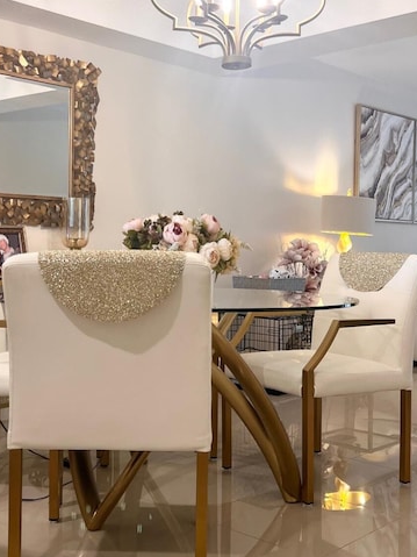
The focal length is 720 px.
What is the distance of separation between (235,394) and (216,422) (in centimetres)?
50

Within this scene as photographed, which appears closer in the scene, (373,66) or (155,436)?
(155,436)

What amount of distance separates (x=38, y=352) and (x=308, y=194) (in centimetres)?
426

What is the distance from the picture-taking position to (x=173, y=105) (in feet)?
15.6

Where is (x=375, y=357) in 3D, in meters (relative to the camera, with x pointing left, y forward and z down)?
(-0.71, 3.06, 0.33)

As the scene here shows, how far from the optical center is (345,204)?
5.55 meters

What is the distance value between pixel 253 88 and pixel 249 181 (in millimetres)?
692

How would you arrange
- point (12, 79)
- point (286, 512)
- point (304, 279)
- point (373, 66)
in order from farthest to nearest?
point (373, 66) > point (304, 279) > point (12, 79) > point (286, 512)

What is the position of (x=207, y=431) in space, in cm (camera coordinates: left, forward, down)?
(0, 190, 40)

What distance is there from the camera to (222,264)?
2654mm

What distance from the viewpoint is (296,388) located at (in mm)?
2697

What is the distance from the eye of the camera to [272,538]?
229cm

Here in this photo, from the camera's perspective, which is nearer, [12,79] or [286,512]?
[286,512]

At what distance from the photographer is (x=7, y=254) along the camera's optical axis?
374 centimetres

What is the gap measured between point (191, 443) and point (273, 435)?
32.0 inches

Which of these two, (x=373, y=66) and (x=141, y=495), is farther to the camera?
(x=373, y=66)

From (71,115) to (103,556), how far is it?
105 inches

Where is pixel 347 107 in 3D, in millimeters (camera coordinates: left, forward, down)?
(-1202, 6192, -1475)

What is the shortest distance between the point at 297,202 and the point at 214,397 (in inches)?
120

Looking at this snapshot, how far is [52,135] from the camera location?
402 cm

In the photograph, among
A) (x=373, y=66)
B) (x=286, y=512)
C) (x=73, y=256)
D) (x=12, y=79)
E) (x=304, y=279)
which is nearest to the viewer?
(x=73, y=256)

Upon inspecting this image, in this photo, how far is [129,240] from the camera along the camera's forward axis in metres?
2.76

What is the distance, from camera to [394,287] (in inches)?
117
